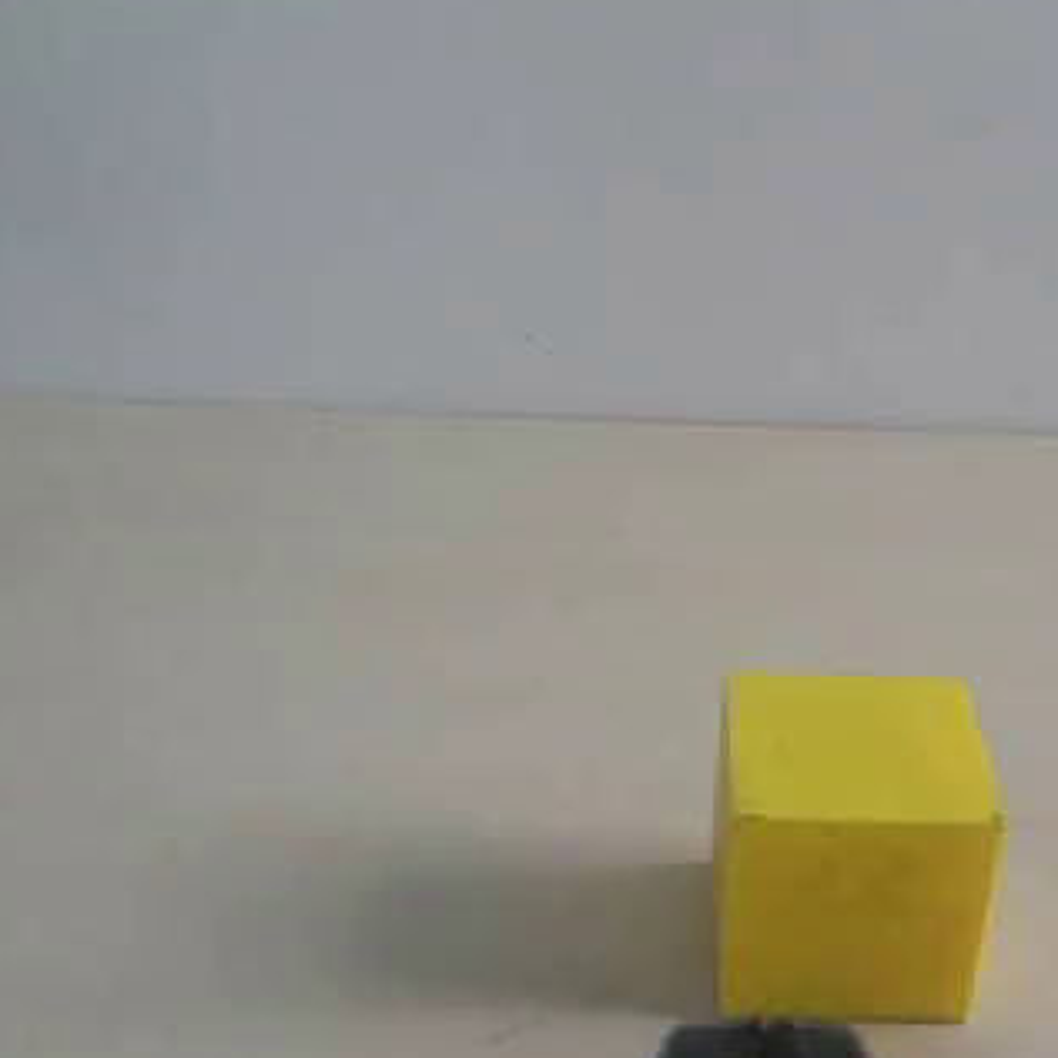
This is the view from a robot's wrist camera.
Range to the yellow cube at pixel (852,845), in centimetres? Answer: The yellow cube at pixel (852,845) appears at a camera distance of 35.6 centimetres.
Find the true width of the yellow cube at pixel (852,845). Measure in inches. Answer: The real width of the yellow cube at pixel (852,845) is roughly 2.5 inches.
